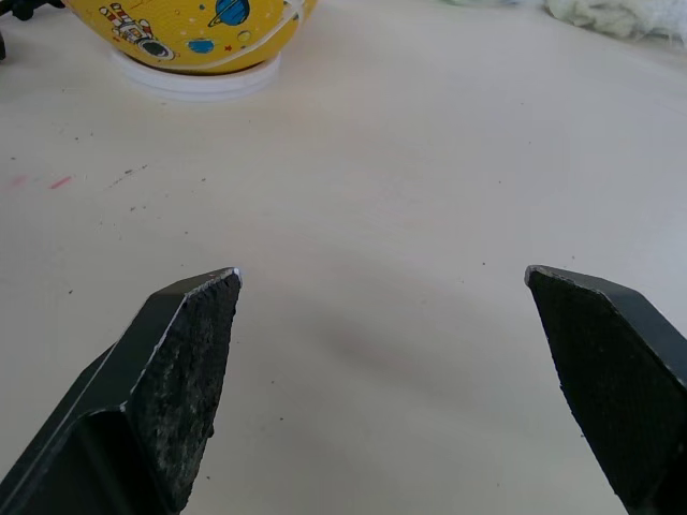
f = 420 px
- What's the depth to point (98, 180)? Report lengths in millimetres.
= 212
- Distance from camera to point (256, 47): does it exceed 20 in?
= No.
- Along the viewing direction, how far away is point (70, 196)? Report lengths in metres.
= 0.202
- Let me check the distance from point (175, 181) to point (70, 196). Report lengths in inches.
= 1.9
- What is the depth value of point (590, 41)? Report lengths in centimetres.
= 45.4
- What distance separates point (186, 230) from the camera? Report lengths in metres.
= 0.197
